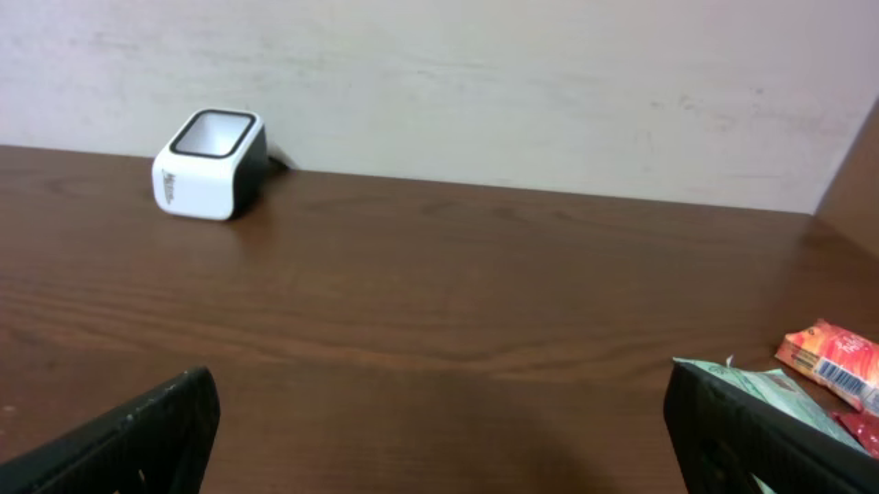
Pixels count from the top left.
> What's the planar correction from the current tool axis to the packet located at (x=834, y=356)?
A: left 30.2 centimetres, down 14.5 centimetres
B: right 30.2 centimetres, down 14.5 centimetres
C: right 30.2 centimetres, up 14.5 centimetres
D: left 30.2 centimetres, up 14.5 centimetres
B
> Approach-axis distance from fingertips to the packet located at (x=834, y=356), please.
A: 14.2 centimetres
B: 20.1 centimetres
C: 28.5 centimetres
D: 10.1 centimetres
B
